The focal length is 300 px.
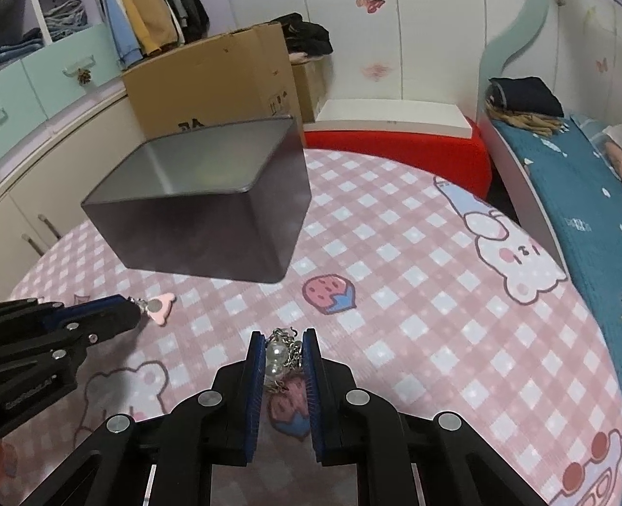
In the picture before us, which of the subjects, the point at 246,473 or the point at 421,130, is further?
the point at 421,130

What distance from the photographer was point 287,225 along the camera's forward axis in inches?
7.23

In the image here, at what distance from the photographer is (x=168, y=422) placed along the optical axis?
6.1cm

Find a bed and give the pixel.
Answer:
[614,220]

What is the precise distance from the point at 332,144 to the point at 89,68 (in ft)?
3.181

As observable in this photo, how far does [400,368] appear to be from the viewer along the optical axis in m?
0.134

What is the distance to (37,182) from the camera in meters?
0.506

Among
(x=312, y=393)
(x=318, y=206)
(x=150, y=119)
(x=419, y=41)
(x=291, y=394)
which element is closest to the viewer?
(x=312, y=393)

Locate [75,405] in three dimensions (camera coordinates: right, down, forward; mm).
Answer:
(-151, 98, 129)

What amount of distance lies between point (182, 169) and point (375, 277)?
15.3 cm

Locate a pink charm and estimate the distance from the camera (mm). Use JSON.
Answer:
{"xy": [159, 308], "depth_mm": 176}

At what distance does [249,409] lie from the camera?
0.073m

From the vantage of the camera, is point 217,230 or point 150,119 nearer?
point 217,230

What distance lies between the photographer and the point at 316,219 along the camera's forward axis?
21.7cm

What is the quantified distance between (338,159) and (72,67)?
97.3 cm

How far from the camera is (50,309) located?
4.91 inches

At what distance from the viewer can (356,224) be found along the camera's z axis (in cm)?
20.8

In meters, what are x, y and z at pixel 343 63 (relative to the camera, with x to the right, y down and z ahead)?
(0.174, -0.895, 1.200)

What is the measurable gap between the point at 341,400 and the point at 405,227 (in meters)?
0.148
